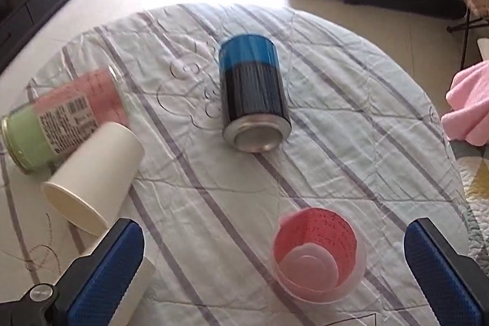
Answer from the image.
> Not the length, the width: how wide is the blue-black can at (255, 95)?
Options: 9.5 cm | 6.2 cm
6.2 cm
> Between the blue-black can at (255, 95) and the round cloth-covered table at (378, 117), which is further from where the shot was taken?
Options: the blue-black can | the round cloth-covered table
the round cloth-covered table
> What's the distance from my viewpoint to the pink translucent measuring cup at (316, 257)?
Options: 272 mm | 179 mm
272 mm
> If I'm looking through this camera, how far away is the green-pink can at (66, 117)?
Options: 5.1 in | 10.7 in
10.7 in
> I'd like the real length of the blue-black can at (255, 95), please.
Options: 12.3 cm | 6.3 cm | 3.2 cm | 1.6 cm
12.3 cm
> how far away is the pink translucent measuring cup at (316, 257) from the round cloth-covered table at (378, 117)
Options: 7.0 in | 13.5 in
7.0 in
